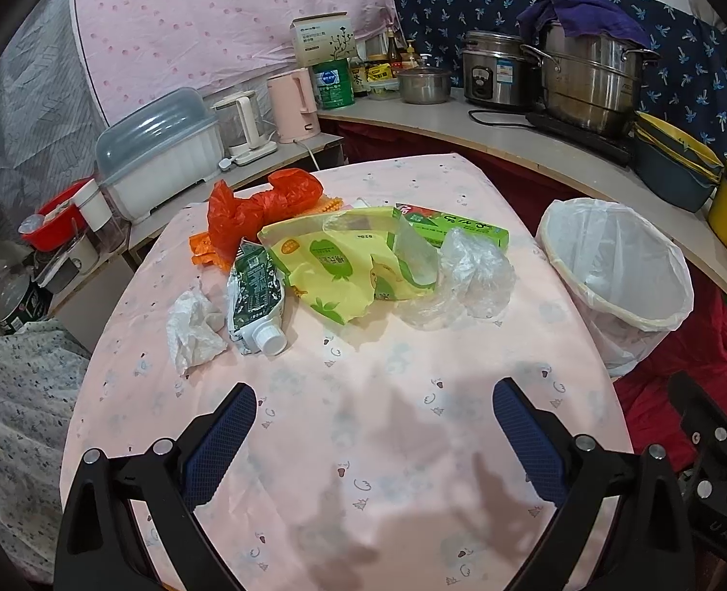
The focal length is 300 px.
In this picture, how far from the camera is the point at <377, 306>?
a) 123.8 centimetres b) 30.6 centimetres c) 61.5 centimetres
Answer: b)
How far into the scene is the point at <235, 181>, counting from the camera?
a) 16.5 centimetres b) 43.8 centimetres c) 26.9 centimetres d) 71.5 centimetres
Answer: d)
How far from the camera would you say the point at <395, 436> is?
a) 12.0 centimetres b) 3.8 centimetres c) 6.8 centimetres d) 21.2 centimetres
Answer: d)
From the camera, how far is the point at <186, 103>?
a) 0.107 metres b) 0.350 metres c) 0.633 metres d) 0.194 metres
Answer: c)
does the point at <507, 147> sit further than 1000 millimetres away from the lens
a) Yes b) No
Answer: b)
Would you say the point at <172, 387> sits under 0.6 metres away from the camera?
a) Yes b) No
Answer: a)
